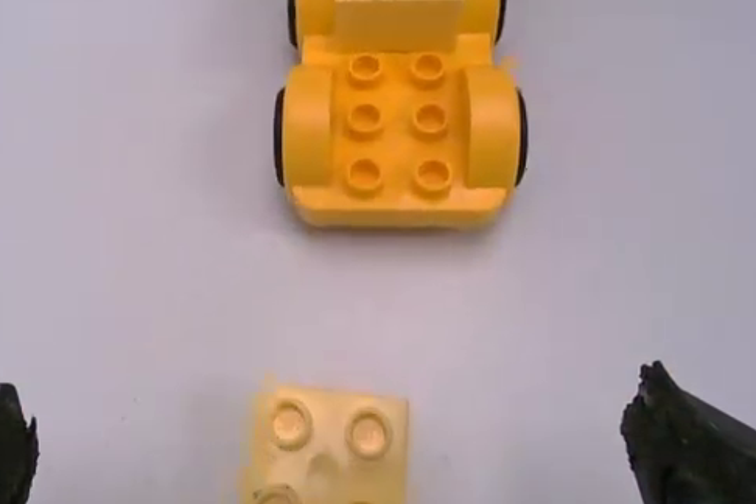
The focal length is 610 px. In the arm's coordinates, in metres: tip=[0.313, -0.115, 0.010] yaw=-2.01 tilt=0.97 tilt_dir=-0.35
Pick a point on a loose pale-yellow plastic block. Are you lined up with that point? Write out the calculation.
Loose pale-yellow plastic block: at (327, 484)
Spot straight below the gripper: (337, 442)
Offset right in the picture ≈ -0.002 m
Offset up in the picture ≈ -0.008 m
Picture right, in the arm's axes = (cos(yaw), sin(yaw)) = (cos(-2.01), sin(-2.01)) = (-0.425, -0.905)
Picture up, in the arm's axes = (-sin(yaw), cos(yaw)) = (0.905, -0.425)
Move = offset right * picture right + offset up * picture up = -0.002 * (-0.425, -0.905) + (-0.008) * (0.905, -0.425) = (-0.006, 0.005) m
Target = tip + move = (0.313, -0.115) + (-0.006, 0.005) = (0.307, -0.110) m
Length of the move = sqrt((-0.006)^2 + 0.005^2) = 0.008 m
Lined up (within 0.02 m)? 0.008 < 0.02, so yes
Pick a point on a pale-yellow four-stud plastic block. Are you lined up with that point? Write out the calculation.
Pale-yellow four-stud plastic block: at (397, 19)
Spot straight below the gripper: (337, 442)
Offset right in the picture ≈ 0.018 m
Offset up in the picture ≈ 0.097 m
Picture right, in the arm's axes = (cos(yaw), sin(yaw)) = (cos(-2.01), sin(-2.01)) = (-0.425, -0.905)
Picture up, in the arm's axes = (-sin(yaw), cos(yaw)) = (0.905, -0.425)
Move = offset right * picture right + offset up * picture up = 0.018 * (-0.425, -0.905) + 0.097 * (0.905, -0.425) = (0.080, -0.058) m
Target = tip + move = (0.313, -0.115) + (0.080, -0.058) = (0.393, -0.173) m
Length of the move = sqrt(0.080^2 + (-0.058)^2) = 0.099 m
Lined up (within 0.02 m)? 0.099 >= 0.02, so no
